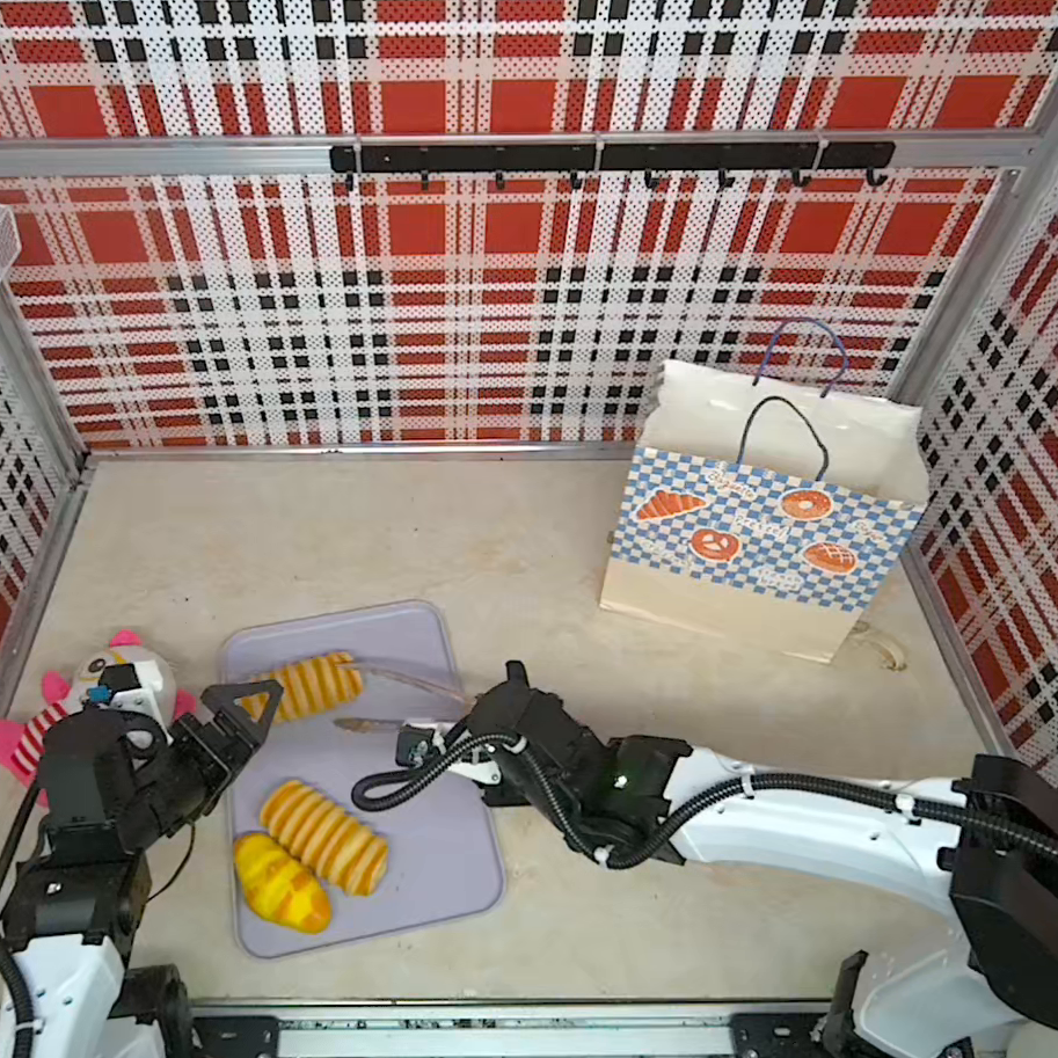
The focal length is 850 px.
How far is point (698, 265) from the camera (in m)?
1.056
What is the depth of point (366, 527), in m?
1.156
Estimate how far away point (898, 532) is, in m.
0.835
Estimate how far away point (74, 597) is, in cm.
108.9
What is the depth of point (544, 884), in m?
0.853
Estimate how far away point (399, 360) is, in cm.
117.8
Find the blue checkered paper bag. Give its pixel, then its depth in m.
(765, 505), 0.865 m
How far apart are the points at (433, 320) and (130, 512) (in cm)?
49.9
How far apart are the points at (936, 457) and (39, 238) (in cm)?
117.2
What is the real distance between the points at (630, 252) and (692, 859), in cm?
73.5
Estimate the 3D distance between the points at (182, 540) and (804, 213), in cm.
88.0
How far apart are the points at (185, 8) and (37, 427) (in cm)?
59.6
